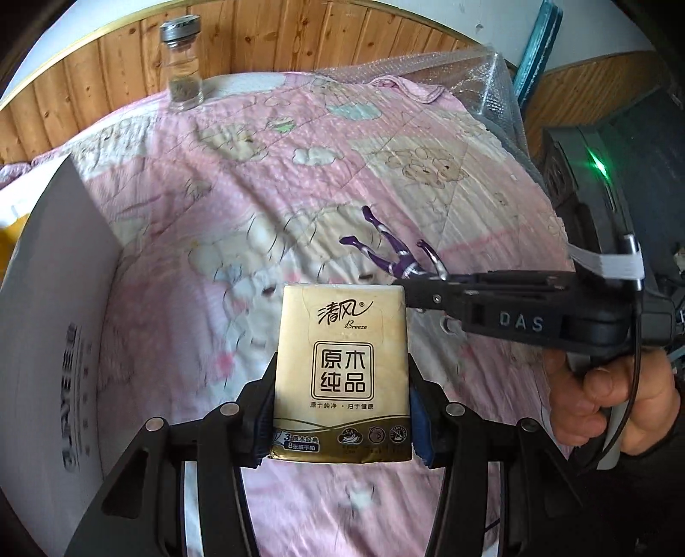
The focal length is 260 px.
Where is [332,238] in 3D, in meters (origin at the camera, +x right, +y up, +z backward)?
(-0.009, 0.048, -0.242)

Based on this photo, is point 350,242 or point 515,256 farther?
point 515,256

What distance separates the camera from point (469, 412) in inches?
2.80

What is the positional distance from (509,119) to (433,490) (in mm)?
890

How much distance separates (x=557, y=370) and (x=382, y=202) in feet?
0.777

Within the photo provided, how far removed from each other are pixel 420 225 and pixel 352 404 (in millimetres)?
234

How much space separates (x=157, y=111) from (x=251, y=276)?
1.417 feet

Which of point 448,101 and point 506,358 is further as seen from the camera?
point 448,101

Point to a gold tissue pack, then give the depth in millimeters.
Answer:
(340,372), 92 millimeters

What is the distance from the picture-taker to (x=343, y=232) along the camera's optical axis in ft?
0.813

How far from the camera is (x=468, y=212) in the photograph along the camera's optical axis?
12.20 inches

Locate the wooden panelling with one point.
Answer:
[342,38]

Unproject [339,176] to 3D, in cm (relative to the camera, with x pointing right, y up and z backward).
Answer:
(-0.4, 13.3, -28.8)

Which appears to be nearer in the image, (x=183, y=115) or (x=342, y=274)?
(x=342, y=274)

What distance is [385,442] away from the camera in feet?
0.264

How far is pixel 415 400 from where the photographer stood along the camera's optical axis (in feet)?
0.275

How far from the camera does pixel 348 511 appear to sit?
138 mm

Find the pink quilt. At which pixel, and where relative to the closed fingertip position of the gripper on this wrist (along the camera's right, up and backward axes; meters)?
(266, 180), offset (-0.084, 0.155, -0.133)

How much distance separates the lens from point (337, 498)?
5.59 inches

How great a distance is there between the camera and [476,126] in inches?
19.22
